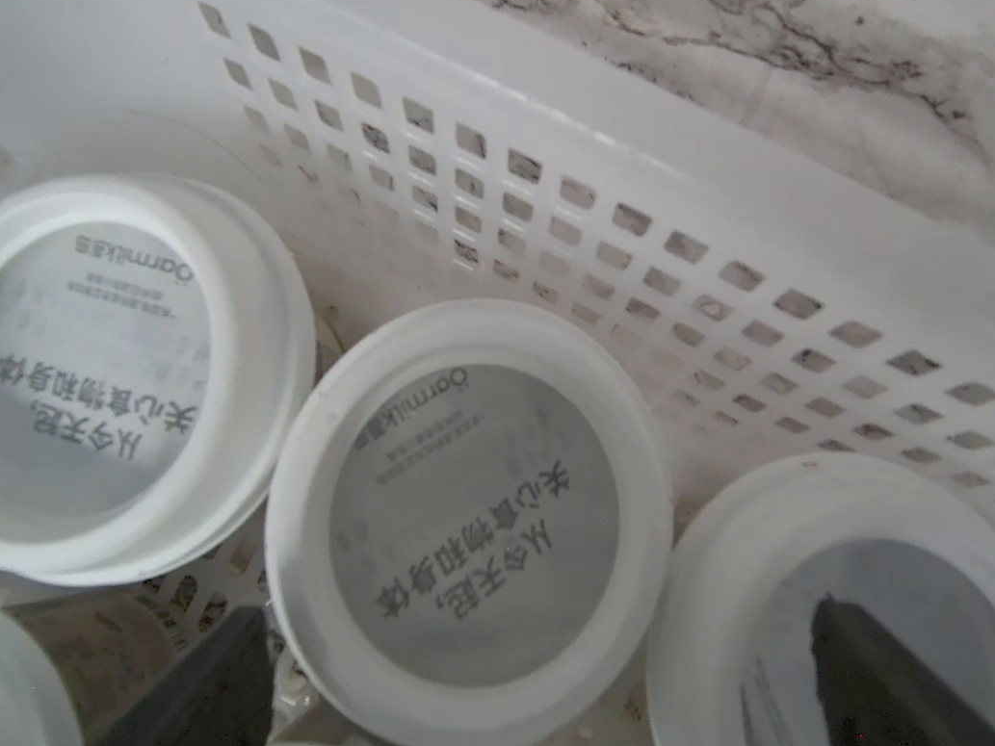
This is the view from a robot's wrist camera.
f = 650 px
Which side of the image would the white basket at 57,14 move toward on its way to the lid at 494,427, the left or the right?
right
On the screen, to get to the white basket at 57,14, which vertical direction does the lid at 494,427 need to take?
up
